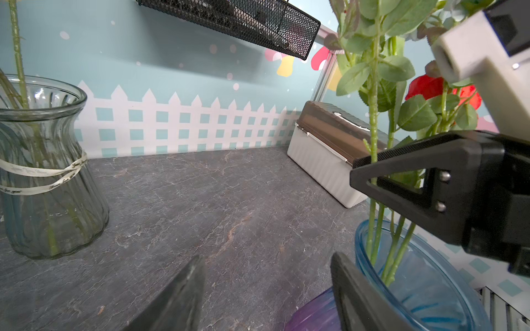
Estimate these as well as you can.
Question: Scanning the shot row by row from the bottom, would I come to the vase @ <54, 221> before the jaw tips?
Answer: no

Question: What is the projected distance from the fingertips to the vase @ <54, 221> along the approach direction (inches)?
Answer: 4.6

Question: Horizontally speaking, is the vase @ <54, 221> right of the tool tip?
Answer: no

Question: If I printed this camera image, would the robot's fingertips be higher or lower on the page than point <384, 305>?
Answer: higher

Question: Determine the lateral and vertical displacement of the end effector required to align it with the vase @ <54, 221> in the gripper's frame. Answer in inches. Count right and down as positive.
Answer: [-10.8, 3.3]

